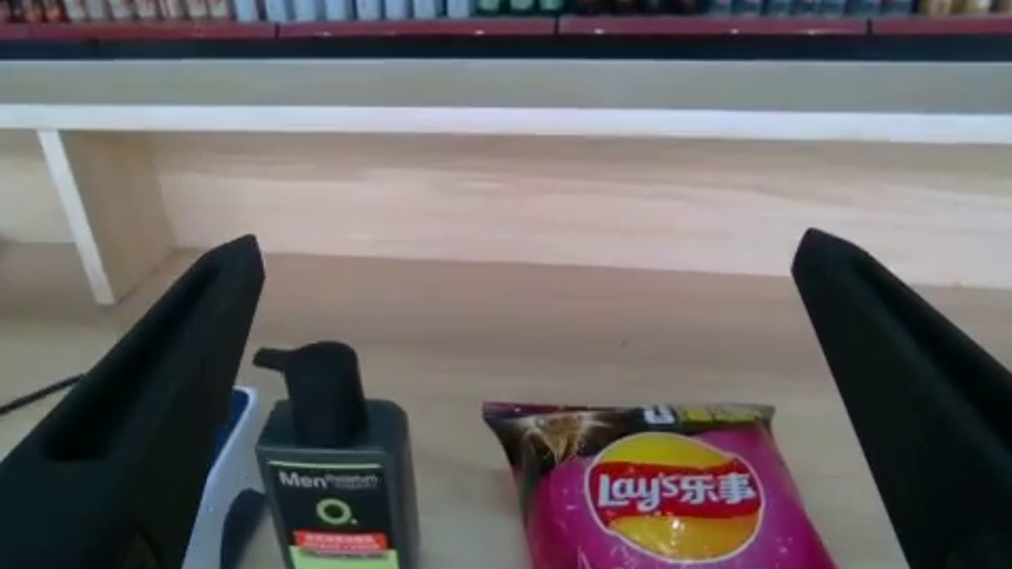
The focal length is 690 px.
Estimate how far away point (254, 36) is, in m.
1.83
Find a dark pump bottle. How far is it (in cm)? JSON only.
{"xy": [332, 449], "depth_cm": 24.9}
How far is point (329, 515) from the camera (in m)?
0.27
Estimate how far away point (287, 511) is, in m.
0.27
